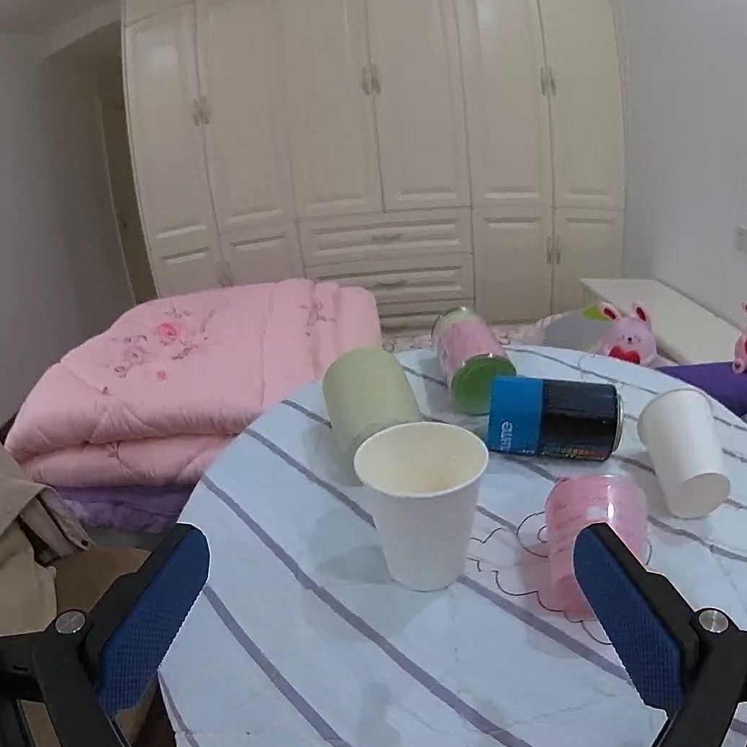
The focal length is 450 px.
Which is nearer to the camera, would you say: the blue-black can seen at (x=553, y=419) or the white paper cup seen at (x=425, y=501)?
The white paper cup

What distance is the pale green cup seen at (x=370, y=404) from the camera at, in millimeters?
343 millimeters

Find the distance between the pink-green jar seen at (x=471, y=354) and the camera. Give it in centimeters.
40.4 centimeters

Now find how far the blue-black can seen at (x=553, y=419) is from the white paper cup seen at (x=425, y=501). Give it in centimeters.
16.5 centimeters

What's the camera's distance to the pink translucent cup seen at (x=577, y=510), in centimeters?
23.1 centimeters

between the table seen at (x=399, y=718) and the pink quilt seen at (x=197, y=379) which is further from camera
The pink quilt

